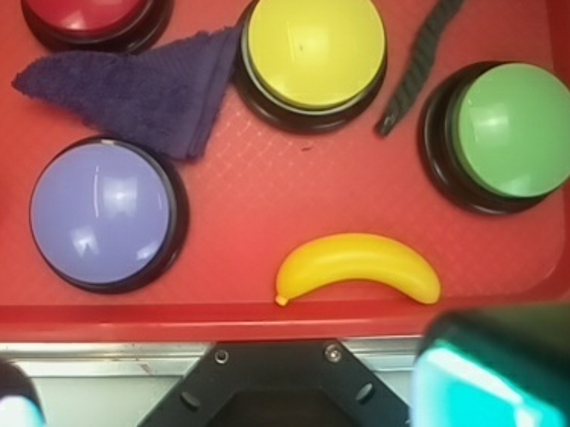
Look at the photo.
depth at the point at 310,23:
10.2 inches
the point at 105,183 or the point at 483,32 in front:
The point at 105,183
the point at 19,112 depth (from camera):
10.8 inches
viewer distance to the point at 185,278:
11.1 inches
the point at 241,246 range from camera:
11.3 inches
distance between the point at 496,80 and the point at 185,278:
7.9 inches
